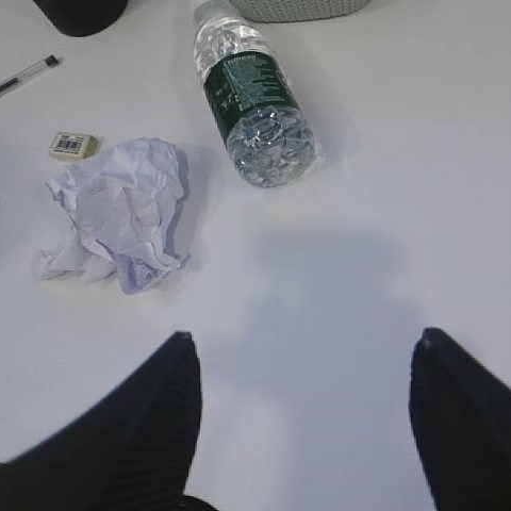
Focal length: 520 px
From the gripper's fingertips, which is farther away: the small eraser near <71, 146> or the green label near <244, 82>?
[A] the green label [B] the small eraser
B

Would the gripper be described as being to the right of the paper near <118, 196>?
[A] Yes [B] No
A

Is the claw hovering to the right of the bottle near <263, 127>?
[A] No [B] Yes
B

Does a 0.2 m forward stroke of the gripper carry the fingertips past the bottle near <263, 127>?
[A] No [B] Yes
A

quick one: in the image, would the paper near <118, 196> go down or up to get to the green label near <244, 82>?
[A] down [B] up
B

